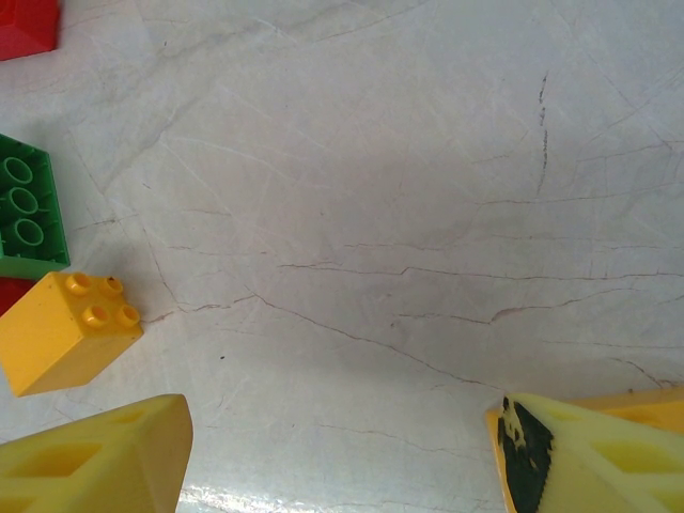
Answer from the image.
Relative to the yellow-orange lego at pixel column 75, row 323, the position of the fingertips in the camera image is lower.
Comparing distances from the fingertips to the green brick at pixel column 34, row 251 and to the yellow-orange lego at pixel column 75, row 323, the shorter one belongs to the yellow-orange lego.
